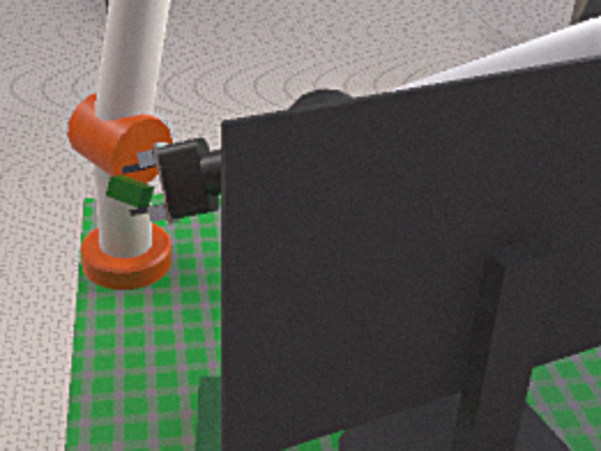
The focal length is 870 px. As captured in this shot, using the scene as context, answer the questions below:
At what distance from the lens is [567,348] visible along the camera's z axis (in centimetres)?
87.0

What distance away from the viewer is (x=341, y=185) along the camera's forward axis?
63.1cm

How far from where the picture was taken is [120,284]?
3.615ft

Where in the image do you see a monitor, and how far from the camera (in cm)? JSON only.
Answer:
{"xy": [459, 263], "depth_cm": 73.4}

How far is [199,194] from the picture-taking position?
3.076 ft

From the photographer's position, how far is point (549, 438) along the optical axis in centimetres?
93.8

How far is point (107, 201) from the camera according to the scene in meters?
1.064

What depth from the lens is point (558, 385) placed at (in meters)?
1.016

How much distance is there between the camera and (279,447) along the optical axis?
0.758 metres

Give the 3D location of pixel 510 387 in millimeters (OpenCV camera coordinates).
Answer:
(188, 144, 813)
